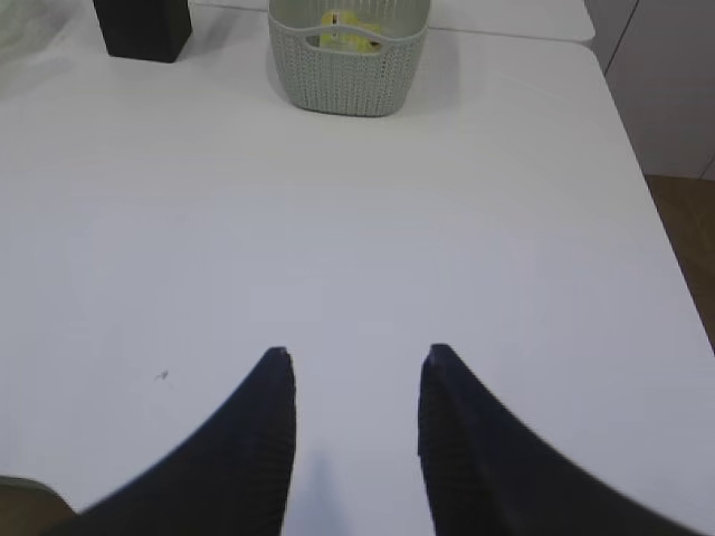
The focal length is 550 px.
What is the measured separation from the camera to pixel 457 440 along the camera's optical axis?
0.283 ft

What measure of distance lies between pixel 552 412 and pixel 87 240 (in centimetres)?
36.4

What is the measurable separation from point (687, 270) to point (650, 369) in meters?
1.30

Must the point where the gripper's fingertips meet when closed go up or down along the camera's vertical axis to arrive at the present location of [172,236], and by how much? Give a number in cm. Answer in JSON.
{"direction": "up", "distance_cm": 3.4}

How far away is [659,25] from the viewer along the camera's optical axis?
138.9 centimetres

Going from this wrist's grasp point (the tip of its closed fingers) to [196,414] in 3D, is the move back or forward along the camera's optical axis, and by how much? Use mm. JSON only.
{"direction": "forward", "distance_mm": 226}

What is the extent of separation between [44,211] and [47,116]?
128 mm

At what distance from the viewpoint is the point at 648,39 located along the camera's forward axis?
1419 millimetres

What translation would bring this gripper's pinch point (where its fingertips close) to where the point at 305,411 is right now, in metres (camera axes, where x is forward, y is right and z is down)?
(0.231, -0.034, 0.080)

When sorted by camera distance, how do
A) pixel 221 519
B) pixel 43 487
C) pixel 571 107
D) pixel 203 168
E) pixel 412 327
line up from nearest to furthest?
1. pixel 221 519
2. pixel 43 487
3. pixel 412 327
4. pixel 203 168
5. pixel 571 107

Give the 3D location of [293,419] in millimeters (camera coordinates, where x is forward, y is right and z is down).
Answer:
(113, -14, 35)

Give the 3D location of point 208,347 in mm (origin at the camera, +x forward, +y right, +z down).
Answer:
(378, -104, 69)

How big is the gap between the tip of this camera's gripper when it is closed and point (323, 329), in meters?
0.27

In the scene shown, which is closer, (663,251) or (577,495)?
(577,495)

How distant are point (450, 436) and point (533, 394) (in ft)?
1.00

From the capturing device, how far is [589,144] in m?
0.55

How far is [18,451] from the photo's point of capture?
0.33 metres

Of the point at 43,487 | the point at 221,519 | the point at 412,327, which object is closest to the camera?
the point at 221,519

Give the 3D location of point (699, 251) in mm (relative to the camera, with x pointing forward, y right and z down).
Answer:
(1539, 945, 14)

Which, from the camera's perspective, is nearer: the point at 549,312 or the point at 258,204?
the point at 549,312

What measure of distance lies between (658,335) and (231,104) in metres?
0.43

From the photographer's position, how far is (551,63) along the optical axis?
64.7 centimetres

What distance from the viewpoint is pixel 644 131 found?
5.349 feet

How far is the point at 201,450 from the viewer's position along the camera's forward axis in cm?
7.7

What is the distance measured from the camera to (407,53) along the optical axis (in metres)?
0.50

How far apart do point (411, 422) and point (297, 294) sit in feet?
0.41

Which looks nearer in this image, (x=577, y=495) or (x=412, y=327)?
(x=577, y=495)
